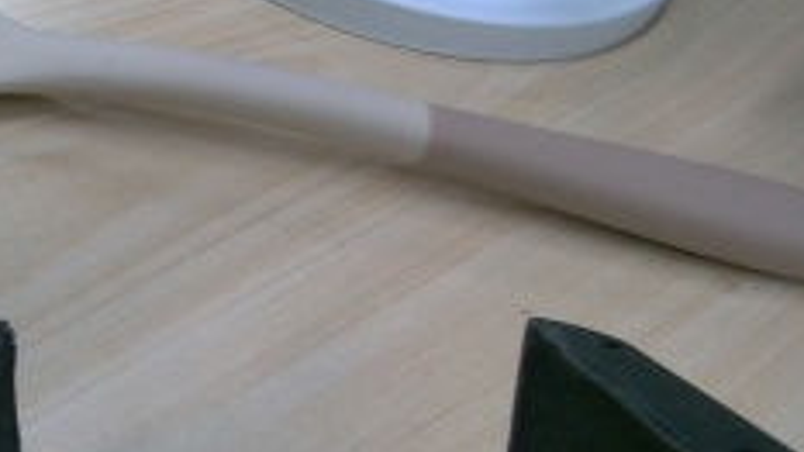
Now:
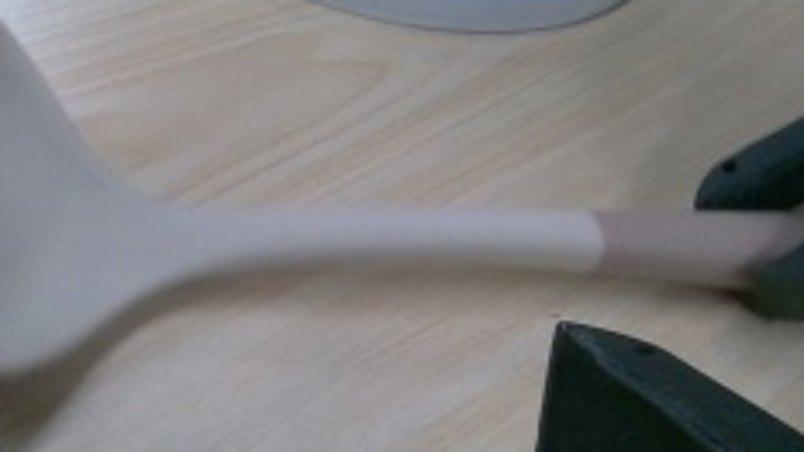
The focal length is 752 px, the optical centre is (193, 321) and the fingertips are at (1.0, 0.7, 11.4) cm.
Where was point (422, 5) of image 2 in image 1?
[424, 27]
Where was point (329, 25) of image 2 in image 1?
[331, 48]
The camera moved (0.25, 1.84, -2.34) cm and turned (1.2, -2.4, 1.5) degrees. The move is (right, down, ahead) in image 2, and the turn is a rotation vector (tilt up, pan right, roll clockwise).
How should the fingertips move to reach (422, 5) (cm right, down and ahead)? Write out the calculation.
In image 1: (424, 27)
Lens distortion: small
Without the rotation = (424, 27) rotated by (-1.2, 2.4, -1.5) degrees = (449, 35)
Disparity in y = 35 − 5 = 30 px
Pixels from centre = 35 − 321 = -286 px
Depth = (focal length × move down − pixels from centre × move ahead) ÷ disparity = (752 × 1.84 − (-286) × (-2.34)) ÷ 30 = (1383.68 − 669.24) ÷ 30 = 714.44 ÷ 30 = 23.8 cm
Right of the camera ≈ 7.3 cm
Down from the camera ≈ -10.1 cm
Offset = (right, down, depth) − fingertips = (7.3, -10.1, 23.8) − (1.0, 0.7, 11.4) = (6.3, -10.8, 12.4) cm
Between the fingers? no
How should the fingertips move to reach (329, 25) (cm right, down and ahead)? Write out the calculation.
In image 1: (331, 48)
Lens distortion: small
Without the rotation = (331, 48) rotated by (-1.2, 2.4, -1.5) degrees = (356, 60)
Disparity in y = 60 − 25 = 35 px
Pixels from centre = 60 − 321 = -261 px
Depth = (focal length × move down − pixels from centre × move ahead) ÷ disparity = (752 × 1.84 − (-261) × (-2.34)) ÷ 35 = (1383.68 − 610.74) ÷ 35 = 772.94 ÷ 35 = 22.1 cm
Right of the camera = (x − centre x) × depth ÷ focal length = (329 − 193) × 22.1 ÷ 752 = 4.0 cm
Down from the camera = (y − centre y) × depth ÷ focal length = (25 − 321) × 22.1 ÷ 752 = -8.7 cm
Offset = (right, down, depth) − fingertips = (4.0, -8.7, 22.1) − (1.0, 0.7, 11.4) = (3.0, -9.4, 10.7) cm
Between the fingers? no
